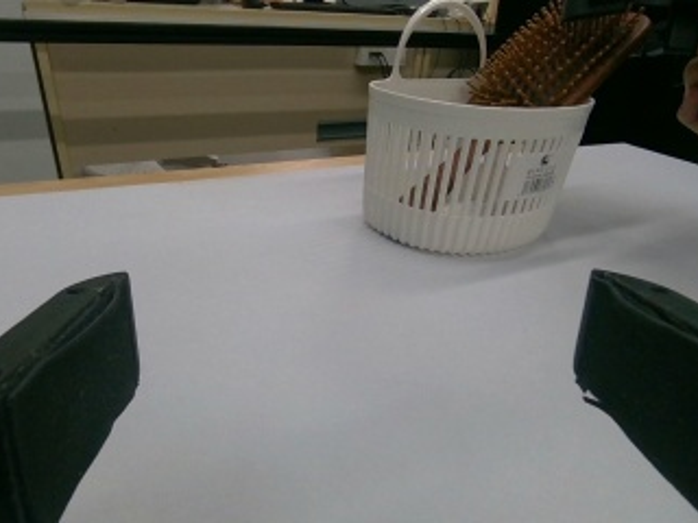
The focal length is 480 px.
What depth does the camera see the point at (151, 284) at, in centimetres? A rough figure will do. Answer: 27 centimetres
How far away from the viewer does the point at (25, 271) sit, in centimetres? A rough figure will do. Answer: 27 centimetres
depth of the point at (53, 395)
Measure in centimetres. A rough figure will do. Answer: 6 centimetres
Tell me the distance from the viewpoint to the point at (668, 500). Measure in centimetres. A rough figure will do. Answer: 18 centimetres
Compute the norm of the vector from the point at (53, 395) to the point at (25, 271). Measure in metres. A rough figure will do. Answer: 0.26 metres
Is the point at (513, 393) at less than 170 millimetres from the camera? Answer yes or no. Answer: No
